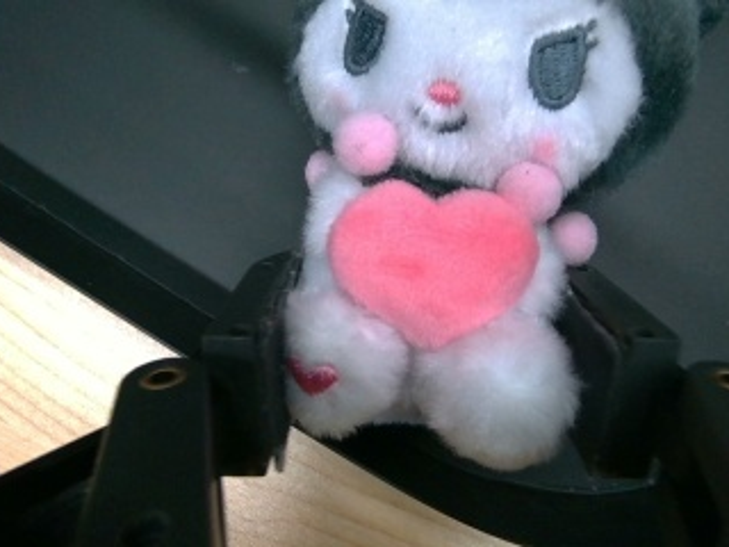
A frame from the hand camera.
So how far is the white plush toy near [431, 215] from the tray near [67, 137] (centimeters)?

They're about 10.5 cm apart.

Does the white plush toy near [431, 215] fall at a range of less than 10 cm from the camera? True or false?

True.

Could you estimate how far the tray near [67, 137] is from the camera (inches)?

I'd estimate 4.9 in.

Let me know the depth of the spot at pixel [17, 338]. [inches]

The depth is 4.9 in.

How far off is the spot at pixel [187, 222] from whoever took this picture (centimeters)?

Maybe 12.4 cm.

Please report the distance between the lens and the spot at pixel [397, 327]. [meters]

The depth is 0.069 m.

